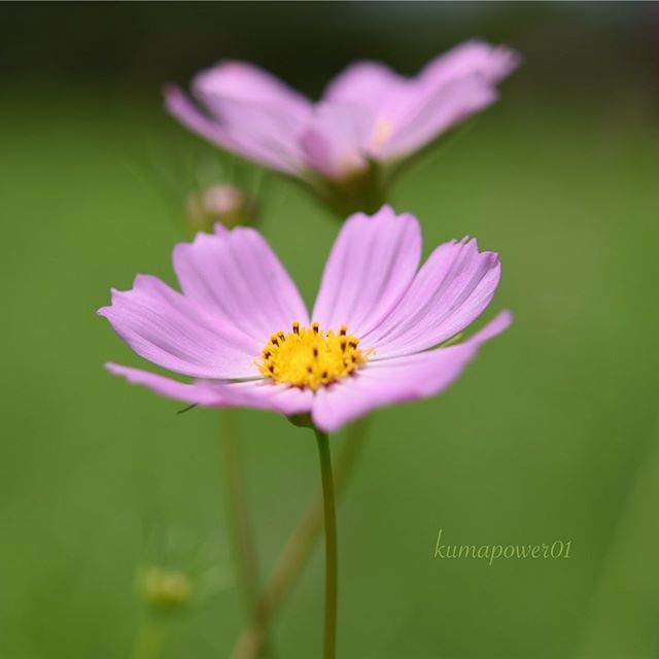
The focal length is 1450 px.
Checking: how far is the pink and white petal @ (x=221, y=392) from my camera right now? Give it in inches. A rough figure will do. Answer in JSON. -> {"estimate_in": 8}
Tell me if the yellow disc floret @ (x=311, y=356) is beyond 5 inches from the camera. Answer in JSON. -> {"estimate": true}
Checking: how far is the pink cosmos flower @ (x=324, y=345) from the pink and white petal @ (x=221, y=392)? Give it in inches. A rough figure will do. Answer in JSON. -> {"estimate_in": 2}
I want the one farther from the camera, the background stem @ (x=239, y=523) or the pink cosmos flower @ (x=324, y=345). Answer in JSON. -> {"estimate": "background stem"}
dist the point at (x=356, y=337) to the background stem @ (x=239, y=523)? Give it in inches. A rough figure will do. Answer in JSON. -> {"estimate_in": 2}
